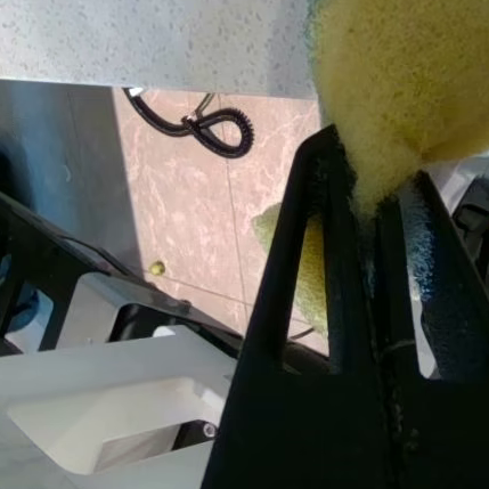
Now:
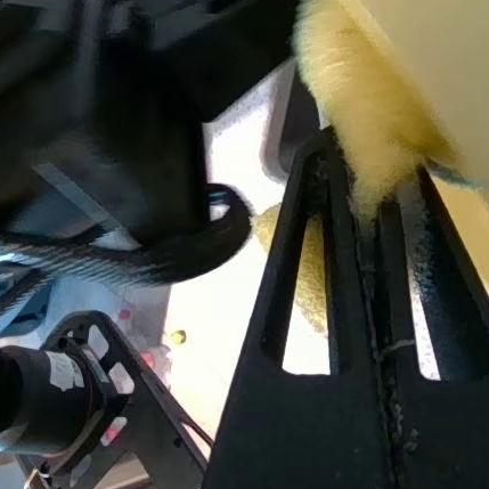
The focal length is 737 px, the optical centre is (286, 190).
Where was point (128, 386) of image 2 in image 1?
[6, 227]
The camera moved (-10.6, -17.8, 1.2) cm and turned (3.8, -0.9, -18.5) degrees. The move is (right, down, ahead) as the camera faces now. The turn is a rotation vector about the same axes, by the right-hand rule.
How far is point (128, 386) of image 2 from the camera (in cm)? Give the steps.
Match in image 1: (6, 227)
Lens distortion: small
With the camera's turn undone = (6, 227) rotated by (-3.8, 0.9, 18.5) degrees = (14, 186)
Parallax in y = 186 - 386 = -200 px
Pixels from centre = 186 - 190 = -4 px
Depth = (focal length · move down - pixels from centre · move ahead) / parallax = (737 · (-17.8) - (-4) · 1.2) / (-200) = (-13118.6 - (-4.8)) / (-200) = -13113.8 / (-200) = 65.6 cm
